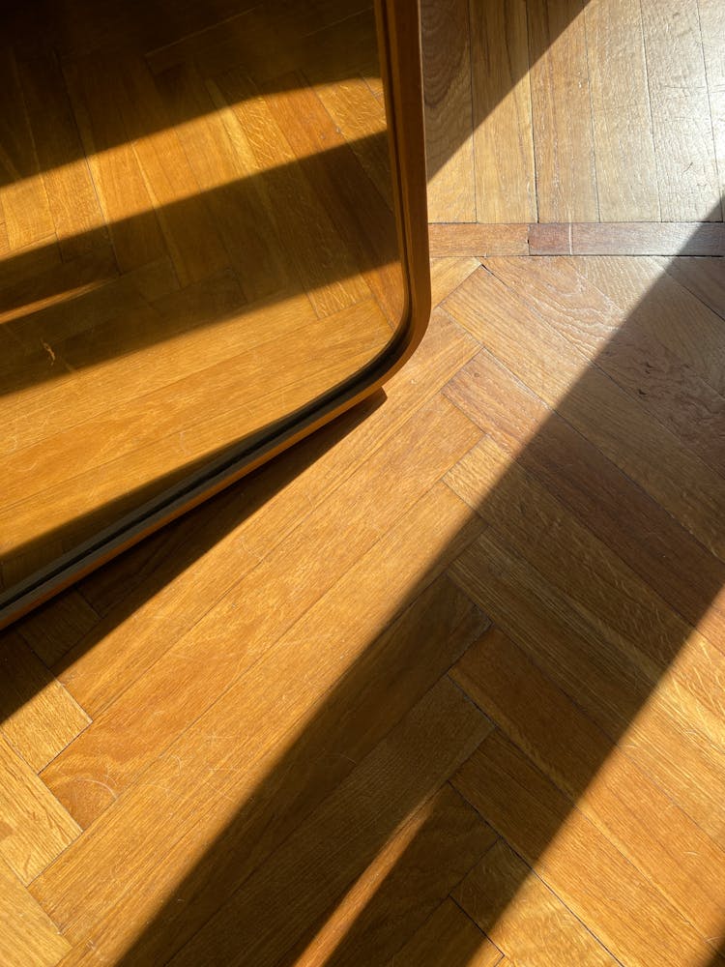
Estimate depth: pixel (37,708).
89.2 centimetres
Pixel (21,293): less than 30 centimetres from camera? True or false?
false
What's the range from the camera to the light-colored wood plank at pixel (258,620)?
90.9 centimetres
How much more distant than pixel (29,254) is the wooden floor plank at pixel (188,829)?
13.0 centimetres
